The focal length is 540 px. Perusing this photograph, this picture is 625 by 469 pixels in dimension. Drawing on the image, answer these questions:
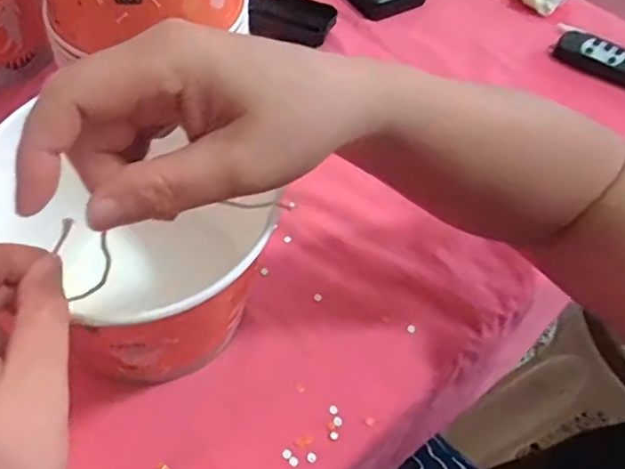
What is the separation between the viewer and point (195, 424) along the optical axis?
33.9 cm

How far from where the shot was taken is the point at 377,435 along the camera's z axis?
1.143ft

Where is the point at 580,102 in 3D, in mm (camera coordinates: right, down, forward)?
(251, -129, 572)

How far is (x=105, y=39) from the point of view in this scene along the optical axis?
354 millimetres

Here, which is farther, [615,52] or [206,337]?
[615,52]

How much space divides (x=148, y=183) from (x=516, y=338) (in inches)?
12.90

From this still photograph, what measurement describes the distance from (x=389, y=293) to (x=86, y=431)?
0.731 ft

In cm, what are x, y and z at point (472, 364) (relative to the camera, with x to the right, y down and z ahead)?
(10.2, 8.5, 39.4)

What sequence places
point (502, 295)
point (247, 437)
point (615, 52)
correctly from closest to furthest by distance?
point (247, 437) → point (502, 295) → point (615, 52)

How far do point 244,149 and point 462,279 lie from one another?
0.916 feet

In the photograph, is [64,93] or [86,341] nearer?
[64,93]

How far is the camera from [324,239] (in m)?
0.424

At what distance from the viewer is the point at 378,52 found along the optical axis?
0.557 meters

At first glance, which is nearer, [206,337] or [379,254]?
[206,337]

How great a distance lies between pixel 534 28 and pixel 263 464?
51.1 cm

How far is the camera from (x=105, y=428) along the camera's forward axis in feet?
1.062

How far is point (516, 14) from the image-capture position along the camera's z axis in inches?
23.87

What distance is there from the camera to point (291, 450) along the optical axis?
1.110ft

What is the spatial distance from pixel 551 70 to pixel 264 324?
0.386 m

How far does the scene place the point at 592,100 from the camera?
56.9 centimetres

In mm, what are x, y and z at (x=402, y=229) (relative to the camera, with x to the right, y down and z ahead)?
(65, -5, 435)

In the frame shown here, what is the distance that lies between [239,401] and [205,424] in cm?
2.5

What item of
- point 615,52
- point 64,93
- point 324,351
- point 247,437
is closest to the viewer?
point 64,93
